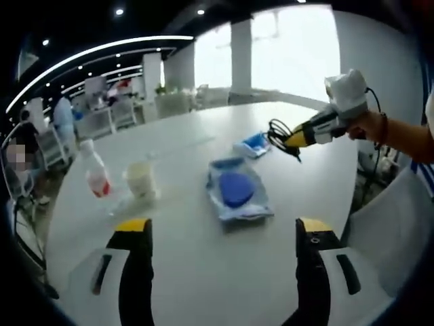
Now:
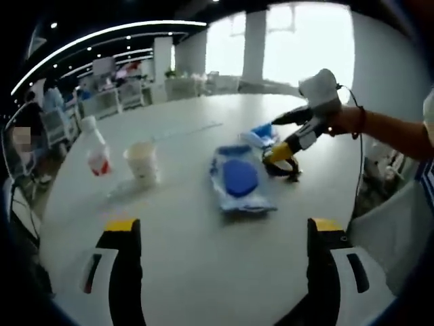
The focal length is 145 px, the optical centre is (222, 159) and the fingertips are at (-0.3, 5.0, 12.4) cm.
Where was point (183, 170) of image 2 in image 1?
[180, 185]
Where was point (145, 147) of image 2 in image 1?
[143, 166]
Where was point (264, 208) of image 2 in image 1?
[261, 215]
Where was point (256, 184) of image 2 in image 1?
[252, 193]
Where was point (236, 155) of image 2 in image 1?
[230, 167]
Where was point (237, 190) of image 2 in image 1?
[233, 201]
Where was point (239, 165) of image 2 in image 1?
[233, 177]
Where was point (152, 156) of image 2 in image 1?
[150, 174]
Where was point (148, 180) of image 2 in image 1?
[148, 198]
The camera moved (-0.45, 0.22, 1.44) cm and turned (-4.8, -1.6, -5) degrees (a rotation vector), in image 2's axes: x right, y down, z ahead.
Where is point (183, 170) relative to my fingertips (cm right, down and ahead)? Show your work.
In image 1: (180, 185)
Lens distortion: small
Corrected for the turn = (180, 185) rotated by (4.8, 1.6, 5) degrees = (183, 169)
Disparity in y = 169 - 170 = -1 px, too small to triangulate
Depth by eye ≈ 33.9 cm
Right of the camera ≈ -9.5 cm
Down from the camera ≈ 2.6 cm
From the fingertips = (right, down, depth) - fingertips = (-9.5, 2.6, 33.9) - (-0.3, 5.0, 12.4) = (-9.2, -2.4, 21.5) cm
Between the fingers? no
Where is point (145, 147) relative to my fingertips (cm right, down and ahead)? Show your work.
In image 1: (143, 166)
Lens distortion: too large to triangulate
Depth by eye ≈ 28.1 cm
Right of the camera ≈ -16.8 cm
Down from the camera ≈ -2.7 cm
From the fingertips = (right, down, depth) - fingertips = (-16.8, -2.7, 28.1) - (-0.3, 5.0, 12.4) = (-16.5, -7.7, 15.7) cm
Between the fingers? no
